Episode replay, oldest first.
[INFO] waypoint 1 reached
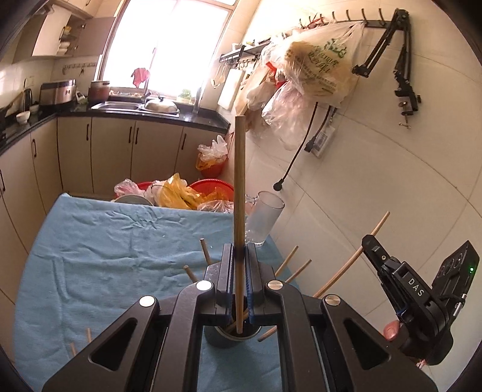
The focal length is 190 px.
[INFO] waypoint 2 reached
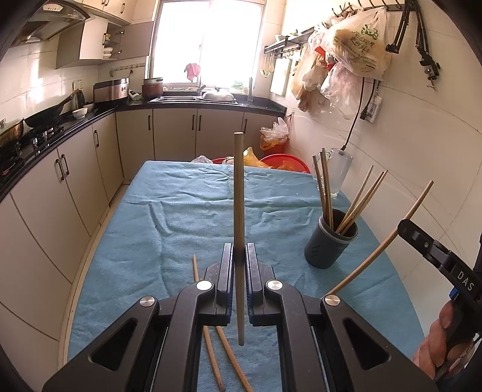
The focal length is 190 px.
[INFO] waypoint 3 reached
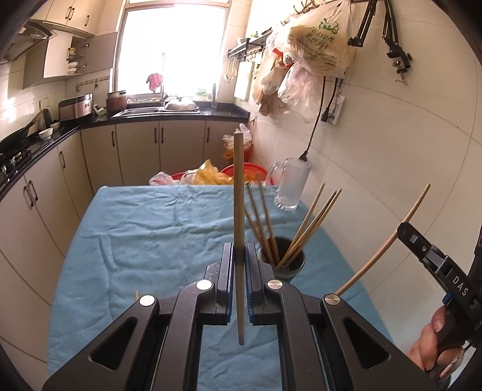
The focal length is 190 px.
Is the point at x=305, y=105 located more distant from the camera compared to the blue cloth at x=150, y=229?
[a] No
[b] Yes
[b]
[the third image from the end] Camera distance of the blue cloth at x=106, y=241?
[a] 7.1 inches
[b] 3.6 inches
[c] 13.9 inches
[c]
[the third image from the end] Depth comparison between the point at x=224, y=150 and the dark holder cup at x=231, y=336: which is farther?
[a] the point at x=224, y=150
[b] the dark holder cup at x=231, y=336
[a]
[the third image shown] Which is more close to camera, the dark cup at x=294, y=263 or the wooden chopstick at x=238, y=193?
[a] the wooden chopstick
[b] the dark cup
[a]
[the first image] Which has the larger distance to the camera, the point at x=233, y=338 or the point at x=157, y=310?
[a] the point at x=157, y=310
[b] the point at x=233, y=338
[b]
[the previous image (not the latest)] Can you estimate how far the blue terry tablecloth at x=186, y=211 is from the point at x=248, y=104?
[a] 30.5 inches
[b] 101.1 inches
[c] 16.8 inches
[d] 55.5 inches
[d]
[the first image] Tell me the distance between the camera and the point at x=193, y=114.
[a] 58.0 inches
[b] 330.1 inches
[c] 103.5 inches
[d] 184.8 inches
[a]
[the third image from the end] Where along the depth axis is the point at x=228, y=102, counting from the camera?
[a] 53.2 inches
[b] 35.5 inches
[a]
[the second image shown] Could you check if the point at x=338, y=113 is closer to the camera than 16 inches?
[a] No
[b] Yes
[a]
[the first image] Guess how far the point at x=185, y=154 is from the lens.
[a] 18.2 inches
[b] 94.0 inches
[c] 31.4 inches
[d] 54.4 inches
[d]
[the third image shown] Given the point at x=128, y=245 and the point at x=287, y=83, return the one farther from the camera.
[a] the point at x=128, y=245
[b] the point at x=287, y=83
[b]
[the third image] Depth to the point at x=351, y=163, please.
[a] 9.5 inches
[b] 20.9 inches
[b]
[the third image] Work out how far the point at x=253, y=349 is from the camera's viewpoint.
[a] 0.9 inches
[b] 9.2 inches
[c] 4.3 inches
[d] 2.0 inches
[b]
